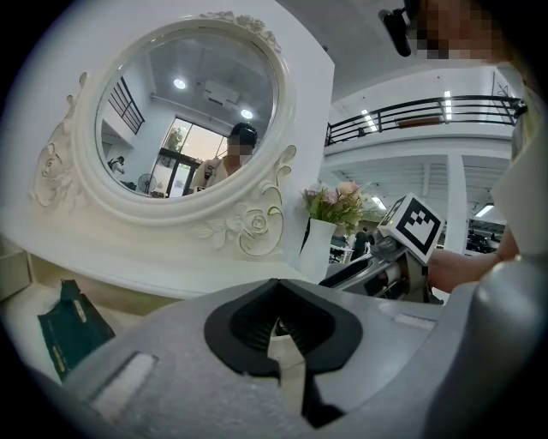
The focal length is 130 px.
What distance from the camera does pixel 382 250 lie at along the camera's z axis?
0.476 feet

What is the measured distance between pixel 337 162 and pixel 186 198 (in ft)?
9.710

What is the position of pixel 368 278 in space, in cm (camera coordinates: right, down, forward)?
(11.0, 7.3, 12.3)

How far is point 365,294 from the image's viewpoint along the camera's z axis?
121mm

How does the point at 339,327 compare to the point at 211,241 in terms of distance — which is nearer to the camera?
the point at 339,327

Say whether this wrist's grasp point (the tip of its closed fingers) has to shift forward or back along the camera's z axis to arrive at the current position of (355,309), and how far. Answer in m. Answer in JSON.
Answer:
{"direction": "back", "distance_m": 0.058}

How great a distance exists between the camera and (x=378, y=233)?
0.168 meters

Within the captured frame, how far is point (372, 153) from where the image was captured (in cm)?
190.7

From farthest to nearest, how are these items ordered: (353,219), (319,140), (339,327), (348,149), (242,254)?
(348,149) → (319,140) → (353,219) → (242,254) → (339,327)

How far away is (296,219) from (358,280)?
1.000ft

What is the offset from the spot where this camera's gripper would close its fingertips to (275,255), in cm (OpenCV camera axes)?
(-0.7, 5.8, 23.9)

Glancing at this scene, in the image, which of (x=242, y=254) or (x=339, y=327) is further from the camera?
(x=242, y=254)

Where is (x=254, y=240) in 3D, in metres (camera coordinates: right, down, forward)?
(-0.049, 0.060, 0.307)

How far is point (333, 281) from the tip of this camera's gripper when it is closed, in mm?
141

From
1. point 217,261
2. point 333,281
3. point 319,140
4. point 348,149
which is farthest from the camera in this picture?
point 348,149

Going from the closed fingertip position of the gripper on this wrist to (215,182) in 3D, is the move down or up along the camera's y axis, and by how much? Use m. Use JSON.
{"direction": "up", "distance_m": 0.122}

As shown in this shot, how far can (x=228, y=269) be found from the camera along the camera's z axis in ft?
0.778

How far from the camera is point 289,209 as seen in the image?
1.327ft

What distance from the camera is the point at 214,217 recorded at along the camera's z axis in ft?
0.829

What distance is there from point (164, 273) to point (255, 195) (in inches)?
9.13

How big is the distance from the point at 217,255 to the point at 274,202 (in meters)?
0.185

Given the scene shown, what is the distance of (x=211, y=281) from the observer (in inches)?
7.07

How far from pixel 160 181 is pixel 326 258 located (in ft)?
1.470

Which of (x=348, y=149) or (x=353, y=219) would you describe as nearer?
(x=353, y=219)

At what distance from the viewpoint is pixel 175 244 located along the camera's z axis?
21.4 centimetres

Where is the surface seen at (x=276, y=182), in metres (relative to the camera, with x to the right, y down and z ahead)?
(0.003, -0.086, 0.322)

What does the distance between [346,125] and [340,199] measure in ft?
12.177
